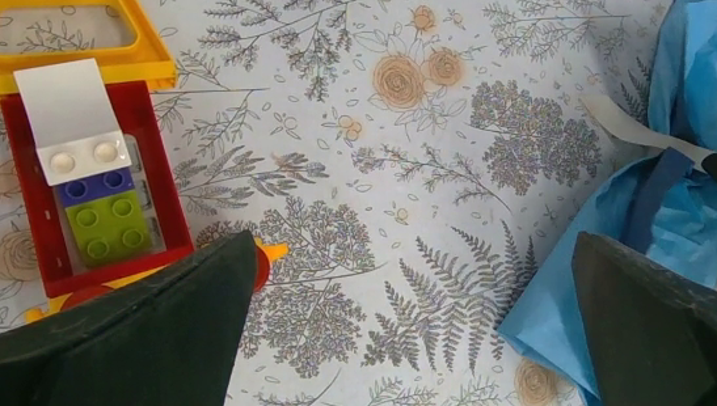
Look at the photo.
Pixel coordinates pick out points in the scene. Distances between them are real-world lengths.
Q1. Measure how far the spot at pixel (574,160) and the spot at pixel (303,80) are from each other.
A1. about 22.9 centimetres

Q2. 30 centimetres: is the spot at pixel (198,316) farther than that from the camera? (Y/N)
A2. N

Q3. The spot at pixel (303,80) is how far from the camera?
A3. about 36.6 centimetres

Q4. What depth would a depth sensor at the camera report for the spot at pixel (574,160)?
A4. about 44.2 centimetres

